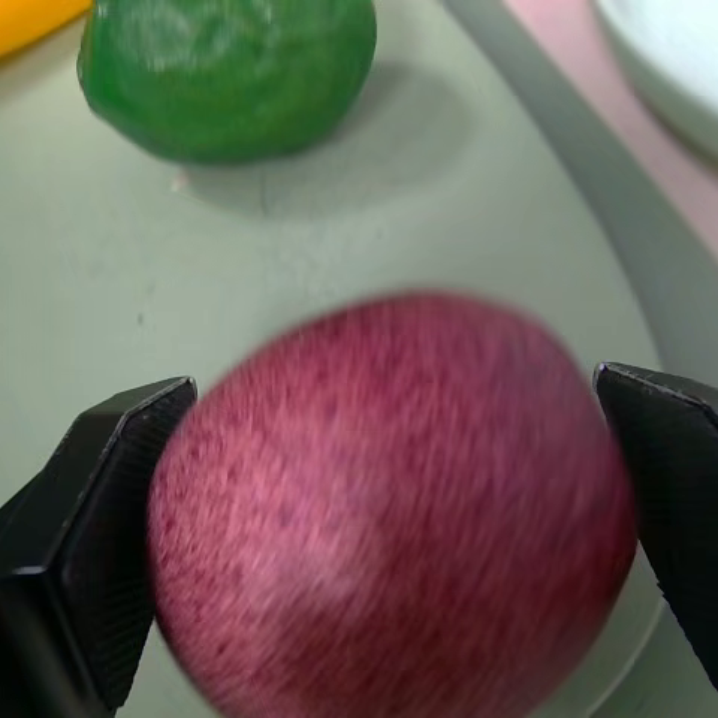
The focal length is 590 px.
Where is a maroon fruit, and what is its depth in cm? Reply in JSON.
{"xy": [395, 534], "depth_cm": 6.0}
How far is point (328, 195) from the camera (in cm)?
15.2
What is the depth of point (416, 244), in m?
0.141
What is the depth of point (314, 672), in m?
0.060
